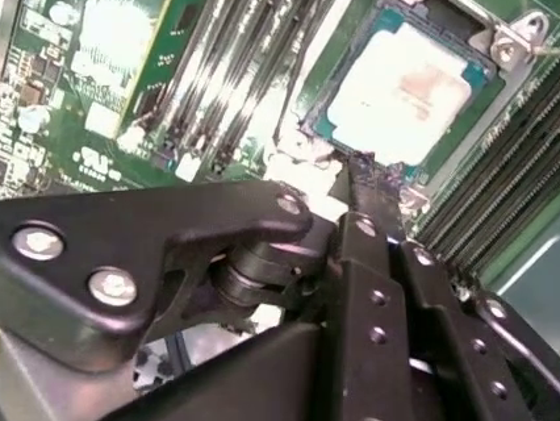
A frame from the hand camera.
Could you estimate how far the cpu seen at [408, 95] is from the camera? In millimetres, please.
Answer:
190 mm.
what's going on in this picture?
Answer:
a black robot gripper is reaching over a green circuit board that has a square silvery chip in a socket and rows of long slots.
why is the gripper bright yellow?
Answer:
it isn't yellow, the gripper is black with silver screws.
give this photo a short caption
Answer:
robot gripper over a circuit board
